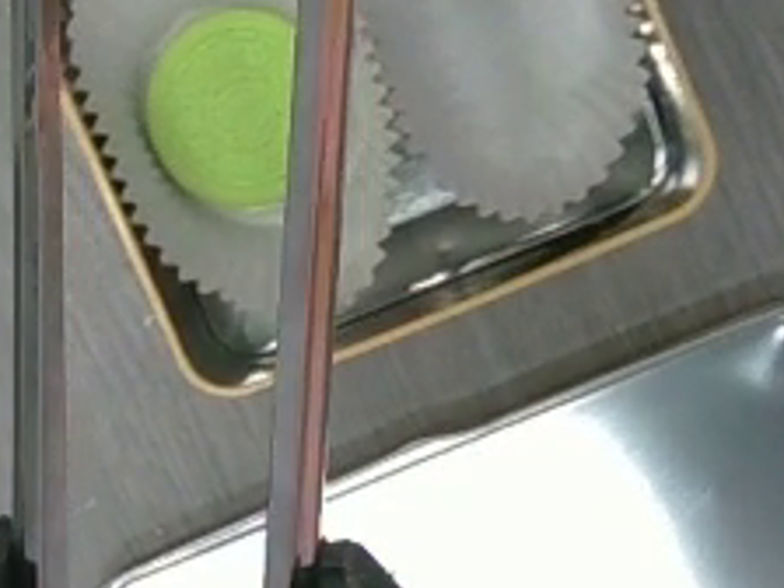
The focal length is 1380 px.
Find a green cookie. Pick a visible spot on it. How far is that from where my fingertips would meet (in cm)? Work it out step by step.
Where the fingertips would meet: at (172, 563), depth ≈ 14.9 cm
Green cookie: at (218, 92), depth ≈ 30.7 cm
Forward = object depth - fingertip depth = 30.7 - 14.9 = 15.8 cm
Right of the fingertips ≈ 0.7 cm
Down from the fingertips ≈ -8.6 cm
Total distance = sqrt(forward^2 + right^2 + down^2) = sqrt(15.8^2 + 0.7^2 + (-8.6)^2) = 18.0 cm
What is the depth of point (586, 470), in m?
0.327
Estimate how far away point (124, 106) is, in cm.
30.6
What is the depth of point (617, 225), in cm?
31.1
